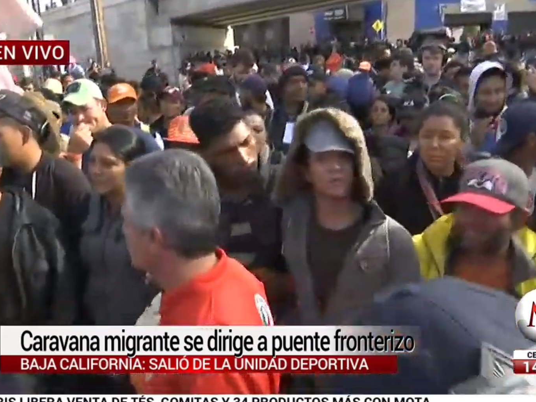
What's the range from the camera to the black baseball cap at pixel (11, 110) (feet)? Return JSON.
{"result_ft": 11.4}
Looking at this photo, what's the depth of the man wearing hood at pixel (336, 222) (feet)? Return JSON.
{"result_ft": 9.8}
What's the 3D distance the man wearing hood at pixel (336, 222) to the black baseball cap at pixel (11, 110) (feet)? Return JSON.
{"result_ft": 4.2}
